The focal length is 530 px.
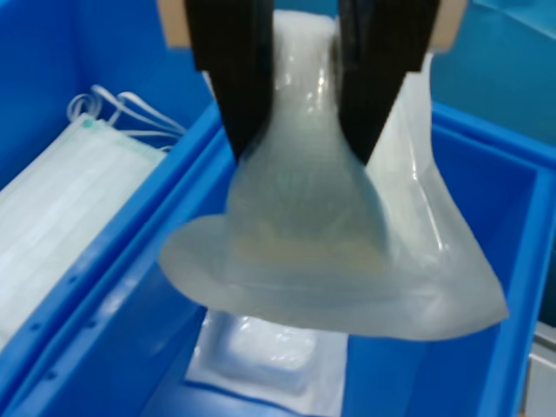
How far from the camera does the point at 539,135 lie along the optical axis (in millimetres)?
428

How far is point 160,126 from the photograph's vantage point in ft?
1.170

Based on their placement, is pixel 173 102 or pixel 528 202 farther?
pixel 173 102

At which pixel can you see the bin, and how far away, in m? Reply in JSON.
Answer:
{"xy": [486, 174], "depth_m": 0.263}

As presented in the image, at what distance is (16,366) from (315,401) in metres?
0.164

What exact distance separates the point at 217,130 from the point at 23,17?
0.142 meters

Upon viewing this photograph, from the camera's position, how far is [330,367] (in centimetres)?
29.4

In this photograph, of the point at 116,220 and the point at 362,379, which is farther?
the point at 362,379

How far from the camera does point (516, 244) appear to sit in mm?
237

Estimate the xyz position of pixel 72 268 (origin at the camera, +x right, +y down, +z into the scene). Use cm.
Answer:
(-7.3, 2.1, 18.9)

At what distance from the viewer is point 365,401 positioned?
0.964ft

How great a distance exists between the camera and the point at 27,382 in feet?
0.547

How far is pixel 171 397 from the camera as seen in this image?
28.2 cm

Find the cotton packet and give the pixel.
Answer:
[330,252]

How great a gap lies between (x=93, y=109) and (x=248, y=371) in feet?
0.677

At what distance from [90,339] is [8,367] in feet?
0.083

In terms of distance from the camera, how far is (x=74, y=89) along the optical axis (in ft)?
1.159

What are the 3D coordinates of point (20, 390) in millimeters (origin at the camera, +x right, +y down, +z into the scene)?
(-79, 56, 166)

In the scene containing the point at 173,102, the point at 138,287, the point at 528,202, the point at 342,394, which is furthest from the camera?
the point at 173,102
